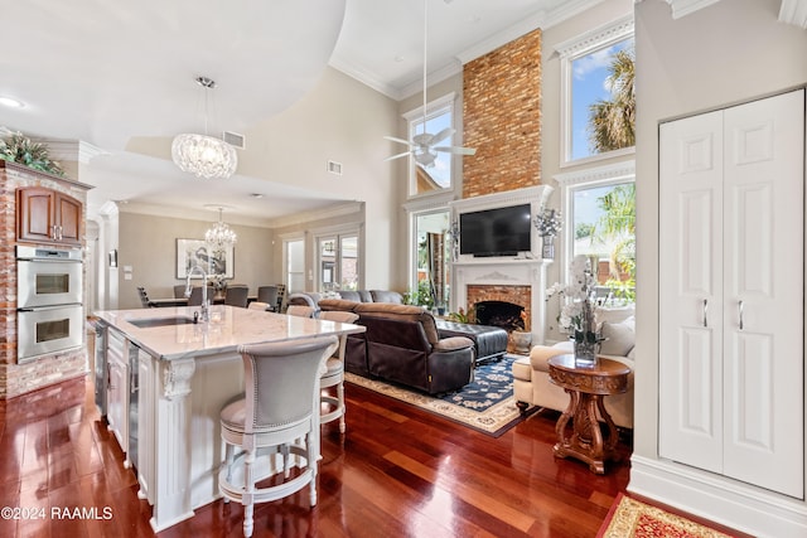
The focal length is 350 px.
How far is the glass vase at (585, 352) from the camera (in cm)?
250.5
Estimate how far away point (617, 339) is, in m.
2.861
